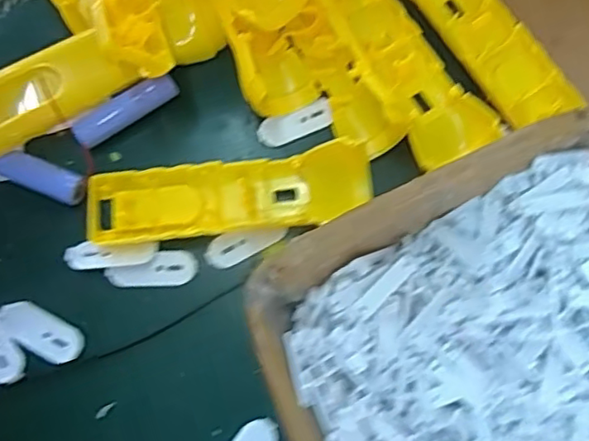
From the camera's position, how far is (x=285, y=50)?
14.95 inches

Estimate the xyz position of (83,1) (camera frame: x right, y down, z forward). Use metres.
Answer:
(-0.135, -0.142, 0.397)

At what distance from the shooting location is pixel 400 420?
296mm

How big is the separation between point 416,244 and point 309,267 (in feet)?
0.21

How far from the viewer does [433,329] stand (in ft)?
0.98

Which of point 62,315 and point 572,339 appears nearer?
point 572,339

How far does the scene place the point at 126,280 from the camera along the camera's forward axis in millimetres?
361

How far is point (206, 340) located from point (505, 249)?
0.577ft

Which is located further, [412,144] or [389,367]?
[412,144]

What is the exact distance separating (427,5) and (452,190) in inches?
6.15

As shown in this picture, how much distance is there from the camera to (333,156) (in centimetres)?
34.9

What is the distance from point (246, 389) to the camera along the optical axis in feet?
1.13

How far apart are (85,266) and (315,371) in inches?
6.07

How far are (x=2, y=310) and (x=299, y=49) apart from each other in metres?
0.24

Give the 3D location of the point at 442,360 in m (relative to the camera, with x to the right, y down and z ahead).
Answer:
(0.073, 0.069, 0.292)

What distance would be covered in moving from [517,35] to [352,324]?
0.668 feet

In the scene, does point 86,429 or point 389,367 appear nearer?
point 389,367

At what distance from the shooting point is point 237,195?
36.2 cm

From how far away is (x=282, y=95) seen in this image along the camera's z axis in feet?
1.25

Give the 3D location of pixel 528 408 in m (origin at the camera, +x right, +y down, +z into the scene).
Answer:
(0.114, 0.092, 0.285)

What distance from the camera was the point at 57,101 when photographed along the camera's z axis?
14.18 inches
